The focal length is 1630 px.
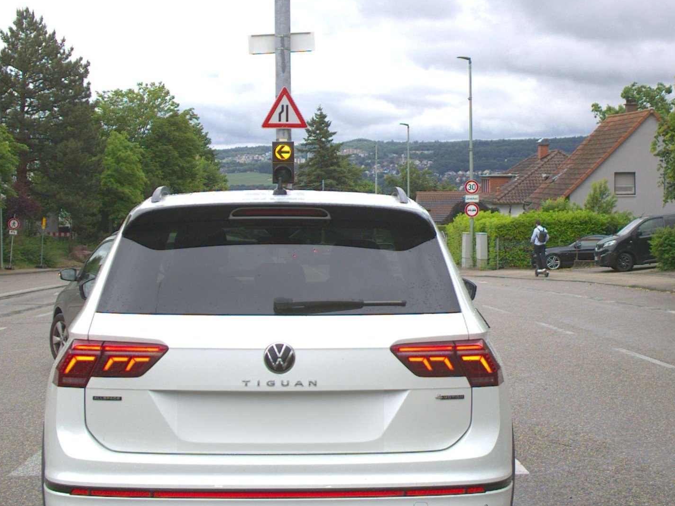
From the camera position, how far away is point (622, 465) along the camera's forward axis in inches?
407

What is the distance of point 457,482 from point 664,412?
8194 millimetres

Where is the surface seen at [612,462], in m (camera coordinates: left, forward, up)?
(-1.78, 10.51, -1.35)

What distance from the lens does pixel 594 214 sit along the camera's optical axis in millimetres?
64761

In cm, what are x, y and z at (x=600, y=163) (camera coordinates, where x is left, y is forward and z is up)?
(-1217, 7491, 408)

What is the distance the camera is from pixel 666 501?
8999mm

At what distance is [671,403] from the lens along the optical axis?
14.1 meters

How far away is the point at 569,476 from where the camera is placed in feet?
32.2

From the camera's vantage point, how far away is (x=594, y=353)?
64.1ft

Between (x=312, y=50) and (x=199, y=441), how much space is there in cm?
2384

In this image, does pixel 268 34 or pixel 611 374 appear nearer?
pixel 611 374

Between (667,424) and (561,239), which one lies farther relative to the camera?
(561,239)

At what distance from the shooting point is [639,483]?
9.60 m

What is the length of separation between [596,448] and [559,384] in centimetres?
449

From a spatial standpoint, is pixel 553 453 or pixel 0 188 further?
pixel 0 188

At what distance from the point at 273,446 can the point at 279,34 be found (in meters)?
23.8

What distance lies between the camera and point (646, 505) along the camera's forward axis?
346 inches

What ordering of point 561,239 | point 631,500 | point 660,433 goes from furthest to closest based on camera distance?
point 561,239, point 660,433, point 631,500

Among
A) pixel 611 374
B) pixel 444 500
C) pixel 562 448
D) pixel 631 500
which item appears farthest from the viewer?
pixel 611 374

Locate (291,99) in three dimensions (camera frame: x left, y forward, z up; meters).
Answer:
(0.81, 28.63, 2.68)

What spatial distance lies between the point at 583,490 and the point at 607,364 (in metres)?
8.85

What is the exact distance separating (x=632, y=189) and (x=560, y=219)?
9857 millimetres

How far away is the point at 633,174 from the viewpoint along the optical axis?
73.3 m
